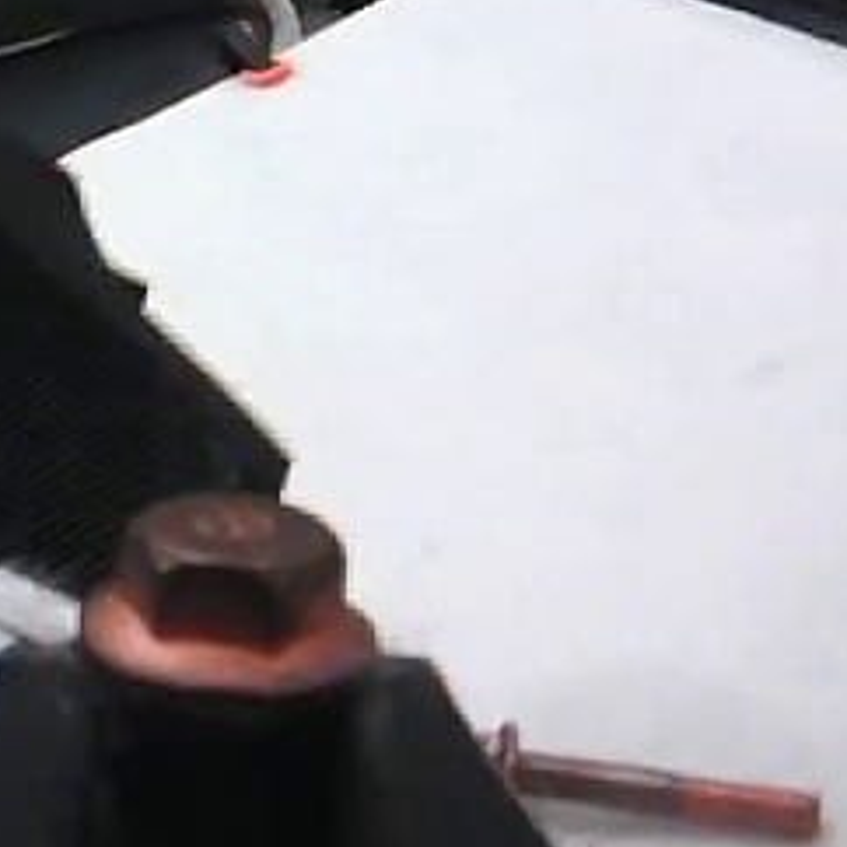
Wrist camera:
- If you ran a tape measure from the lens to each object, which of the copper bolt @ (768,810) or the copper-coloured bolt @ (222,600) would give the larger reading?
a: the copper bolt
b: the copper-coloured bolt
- a
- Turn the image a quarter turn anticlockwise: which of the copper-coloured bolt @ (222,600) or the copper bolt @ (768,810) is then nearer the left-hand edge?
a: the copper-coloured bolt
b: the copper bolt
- a
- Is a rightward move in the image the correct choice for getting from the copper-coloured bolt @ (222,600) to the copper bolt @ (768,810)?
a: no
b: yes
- b
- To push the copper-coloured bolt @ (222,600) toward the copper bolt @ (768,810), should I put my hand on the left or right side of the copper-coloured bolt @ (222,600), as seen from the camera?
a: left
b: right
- a
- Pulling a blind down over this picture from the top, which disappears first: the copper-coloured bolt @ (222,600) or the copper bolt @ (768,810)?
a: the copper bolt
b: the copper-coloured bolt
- b
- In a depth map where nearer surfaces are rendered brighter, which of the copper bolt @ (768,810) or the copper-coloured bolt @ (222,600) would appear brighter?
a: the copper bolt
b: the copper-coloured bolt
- b
